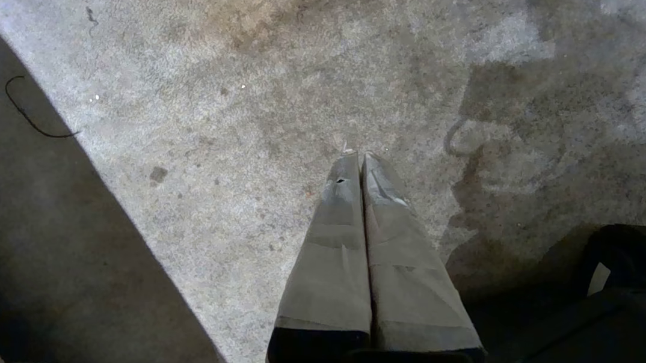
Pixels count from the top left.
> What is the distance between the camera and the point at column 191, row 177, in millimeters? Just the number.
472
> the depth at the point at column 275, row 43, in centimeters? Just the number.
41.7
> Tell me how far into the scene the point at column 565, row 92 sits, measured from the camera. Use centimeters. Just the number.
41.8
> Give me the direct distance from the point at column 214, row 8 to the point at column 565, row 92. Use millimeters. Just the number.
386
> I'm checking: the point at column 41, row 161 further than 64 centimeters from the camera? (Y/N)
N.
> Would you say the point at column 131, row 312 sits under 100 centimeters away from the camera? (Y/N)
Y.
